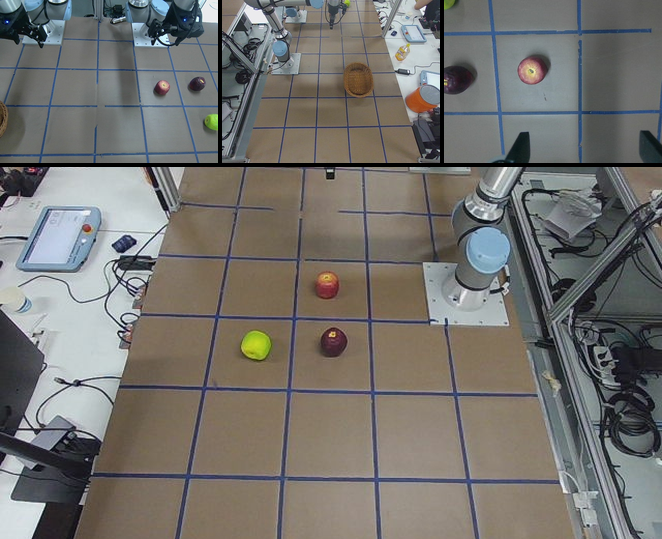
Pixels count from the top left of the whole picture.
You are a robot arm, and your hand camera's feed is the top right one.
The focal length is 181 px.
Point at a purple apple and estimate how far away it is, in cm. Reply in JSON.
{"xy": [455, 79], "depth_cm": 43.8}
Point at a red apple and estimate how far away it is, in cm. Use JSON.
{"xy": [532, 70], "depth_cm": 44.7}
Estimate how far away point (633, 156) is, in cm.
56.5
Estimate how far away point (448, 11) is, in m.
0.46
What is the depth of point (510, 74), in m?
0.50
